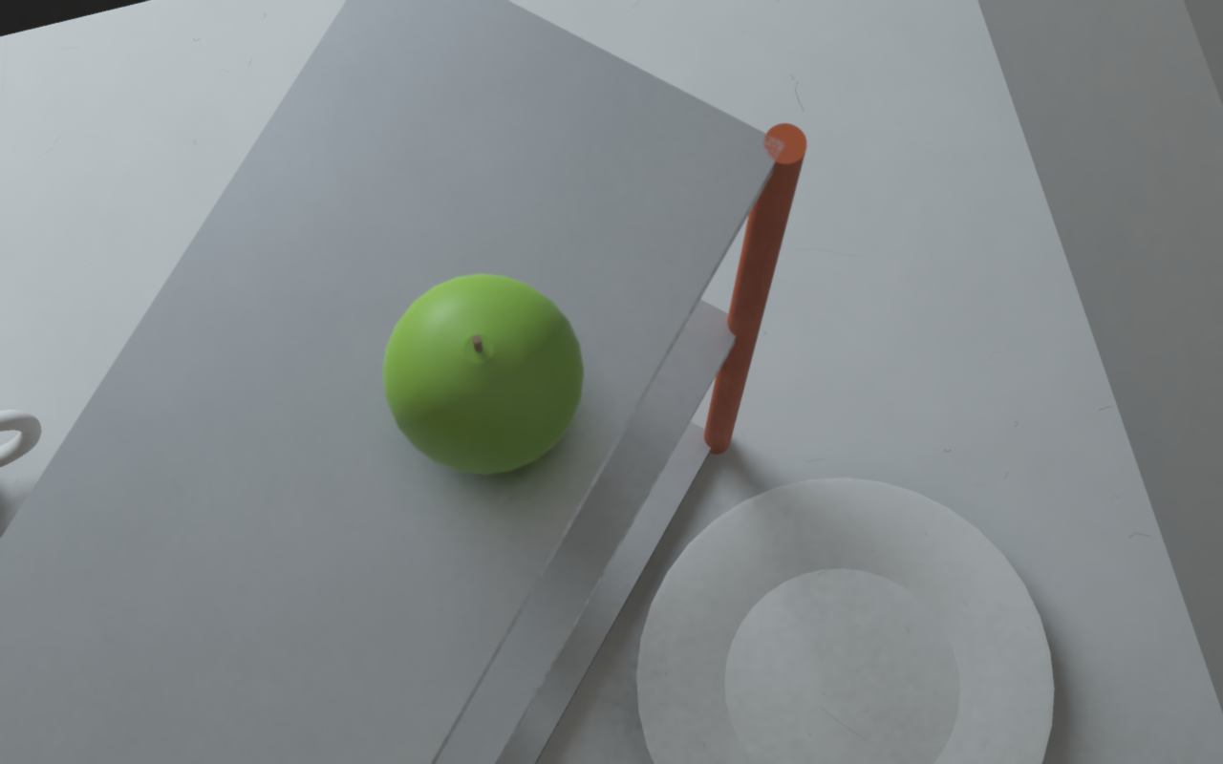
<question>Find the depth of point (x=513, y=477).</question>
<answer>66.4 cm</answer>
<question>Could you figure out which of point (x=582, y=532) and point (x=738, y=520) is farther away?</question>
<answer>point (x=738, y=520)</answer>
<question>How much distance separates the camera from point (x=525, y=741)?</question>
<answer>104.6 cm</answer>
<question>Which one is more distant from the lens: point (x=1214, y=404) or point (x=185, y=180)?</question>
<answer>point (x=185, y=180)</answer>
<question>Measure how far point (x=878, y=535) and point (x=513, y=477) are from each other.</question>
<answer>44.4 cm</answer>
<question>Depth to point (x=878, y=535), please.</question>
<answer>107.4 cm</answer>
<question>Kindly provide the distance between point (x=582, y=532) and point (x=525, y=741).</question>
<answer>21.5 cm</answer>
